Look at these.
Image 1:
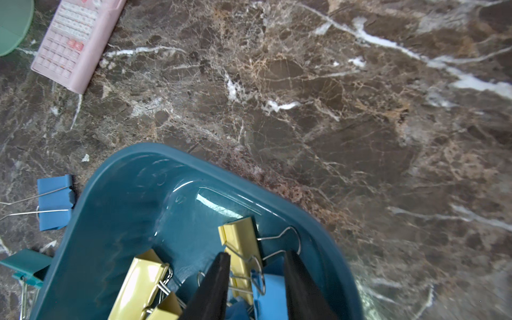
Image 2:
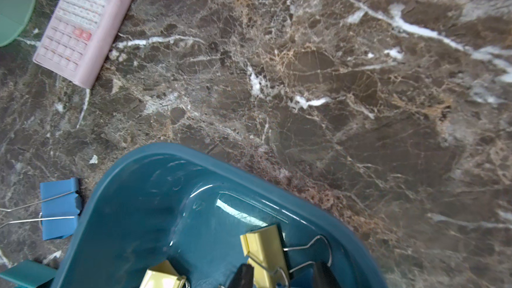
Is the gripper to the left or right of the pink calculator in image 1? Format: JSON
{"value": "right"}

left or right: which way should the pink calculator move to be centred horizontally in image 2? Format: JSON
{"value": "right"}

